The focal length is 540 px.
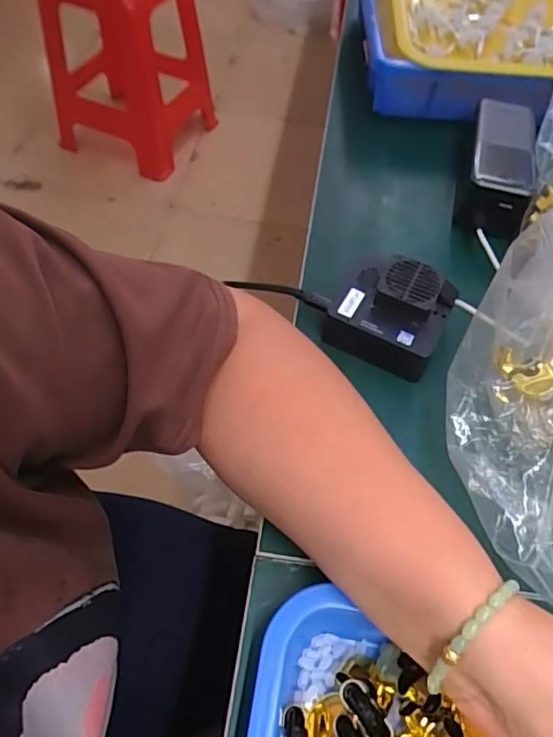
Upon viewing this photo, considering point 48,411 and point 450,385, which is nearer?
point 48,411

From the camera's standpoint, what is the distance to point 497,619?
0.698ft

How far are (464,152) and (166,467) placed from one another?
1.649 feet

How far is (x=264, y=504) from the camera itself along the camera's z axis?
0.295m

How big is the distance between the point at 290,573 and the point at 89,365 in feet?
0.529

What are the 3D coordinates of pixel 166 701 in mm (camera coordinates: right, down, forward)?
(-106, 323, 532)

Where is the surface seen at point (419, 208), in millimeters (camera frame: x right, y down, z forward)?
(130, -145, 485)

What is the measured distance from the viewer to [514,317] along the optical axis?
0.356 meters

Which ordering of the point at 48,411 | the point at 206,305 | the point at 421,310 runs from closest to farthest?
the point at 48,411 < the point at 206,305 < the point at 421,310

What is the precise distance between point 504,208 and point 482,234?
0.102 ft

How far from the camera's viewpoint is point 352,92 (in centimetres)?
55.6

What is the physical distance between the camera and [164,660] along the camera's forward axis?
0.548 m

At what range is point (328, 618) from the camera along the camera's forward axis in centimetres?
28.4

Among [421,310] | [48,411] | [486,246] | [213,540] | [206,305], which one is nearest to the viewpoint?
[48,411]

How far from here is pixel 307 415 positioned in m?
0.277

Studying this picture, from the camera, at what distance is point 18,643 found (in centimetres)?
26.1

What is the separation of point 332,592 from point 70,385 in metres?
0.165

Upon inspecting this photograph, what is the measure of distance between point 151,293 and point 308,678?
0.212 meters

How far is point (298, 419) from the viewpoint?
276 mm

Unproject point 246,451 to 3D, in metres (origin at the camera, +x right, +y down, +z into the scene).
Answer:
(-0.016, 0.043, 0.286)

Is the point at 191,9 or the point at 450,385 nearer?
the point at 450,385

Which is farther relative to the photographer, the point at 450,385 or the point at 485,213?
the point at 485,213

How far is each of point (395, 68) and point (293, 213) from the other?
0.945 m
